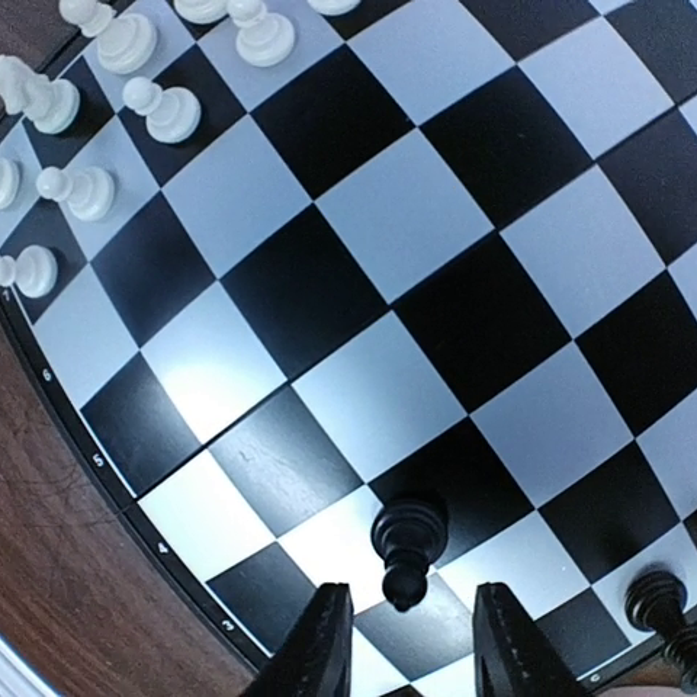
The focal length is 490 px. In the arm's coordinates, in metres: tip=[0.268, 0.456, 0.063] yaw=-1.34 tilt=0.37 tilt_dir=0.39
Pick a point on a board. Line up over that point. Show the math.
Board: at (479, 254)
Going straight down, the gripper lands at: (414, 599)
Gap right in the image ~ 0.016 m
Gap up in the image ~ 0.074 m
Image right, in the arm's axes = (cos(yaw), sin(yaw)) = (cos(-1.34), sin(-1.34)) = (0.229, -0.973)
Image up, in the arm's axes = (-sin(yaw), cos(yaw)) = (0.973, 0.229)
Move = gap right * image right + gap up * image up = 0.016 * (0.229, -0.973) + 0.074 * (0.973, 0.229) = (0.076, 0.001) m
New position = tip + move = (0.268, 0.456) + (0.076, 0.001) = (0.344, 0.457) m
Length of the move = sqrt(0.076**2 + 0.001**2) = 0.076 m
Already lined up (within 0.02 m)? 0.076 >= 0.02, so no
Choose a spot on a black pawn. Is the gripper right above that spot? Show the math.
Black pawn: at (408, 529)
Going straight down, the gripper lands at: (414, 599)
Gap right in the image ~ -0.002 m
Gap up in the image ~ 0.009 m
Image right, in the arm's axes = (cos(yaw), sin(yaw)) = (cos(-1.34), sin(-1.34)) = (0.229, -0.973)
Image up, in the arm's axes = (-sin(yaw), cos(yaw)) = (0.973, 0.229)
Move = gap right * image right + gap up * image up = -0.002 * (0.229, -0.973) + 0.009 * (0.973, 0.229) = (0.008, 0.004) m
New position = tip + move = (0.268, 0.456) + (0.008, 0.004) = (0.276, 0.460) m
Length of the move = sqrt(0.008**2 + 0.004**2) = 0.009 m
Lined up (within 0.02 m)? 0.009 < 0.02, so yes
